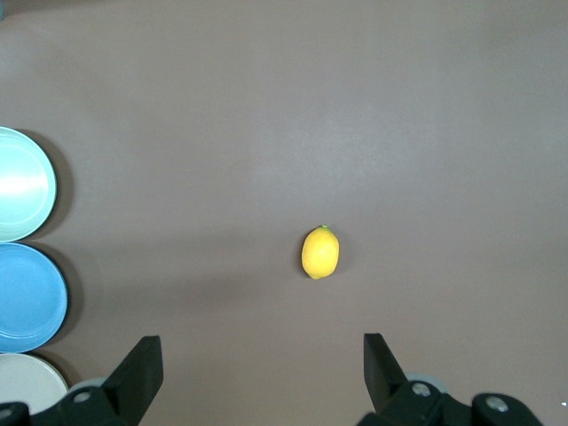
> Estimate depth: pixel (187, 264).
A. 1234 mm B. 326 mm C. 634 mm
C
> depth of pixel (212, 138)
A. 621 mm B. 341 mm
A
> Distance, pixel (187, 264) to pixel (186, 249)?
A. 7 mm B. 3 mm C. 13 mm D. 27 mm
D
> What's the range from the camera to pixel (241, 296)?
A. 6319 mm B. 2945 mm C. 1372 mm D. 640 mm
D
> Tell me the distance from the viewpoint to pixel (508, 168).
A. 1070 mm B. 631 mm
B
> What's the distance to pixel (186, 249) from the camera position?
A. 633 mm B. 961 mm
A
> Please report the distance between the lens and pixel (278, 146).
A. 623 mm B. 1143 mm
A
> Range to pixel (5, 289)?
A. 3129 mm B. 1064 mm C. 1825 mm D. 621 mm
D
